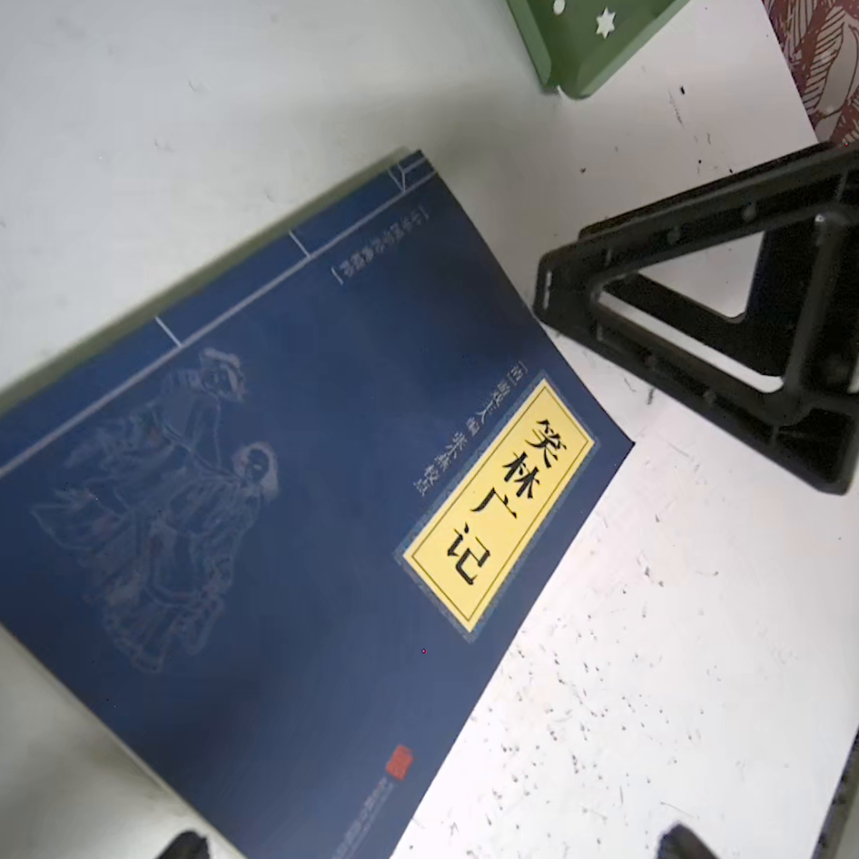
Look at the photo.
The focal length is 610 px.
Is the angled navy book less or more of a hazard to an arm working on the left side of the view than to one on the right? more
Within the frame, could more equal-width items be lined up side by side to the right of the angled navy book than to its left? yes
